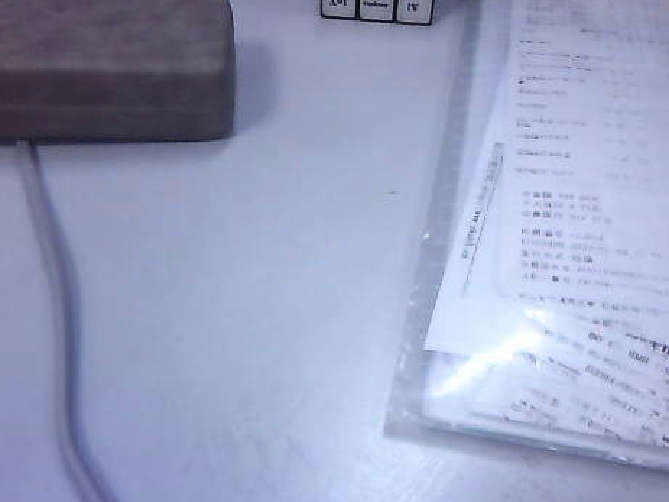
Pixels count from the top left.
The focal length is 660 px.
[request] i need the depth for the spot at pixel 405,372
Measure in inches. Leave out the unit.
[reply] 8
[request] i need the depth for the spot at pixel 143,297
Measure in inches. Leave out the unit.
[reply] 9
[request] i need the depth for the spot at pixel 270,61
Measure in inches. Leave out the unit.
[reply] 12
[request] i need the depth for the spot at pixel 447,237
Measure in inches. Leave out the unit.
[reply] 9
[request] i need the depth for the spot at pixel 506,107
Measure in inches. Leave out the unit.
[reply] 11
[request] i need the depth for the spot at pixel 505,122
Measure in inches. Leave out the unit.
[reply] 11
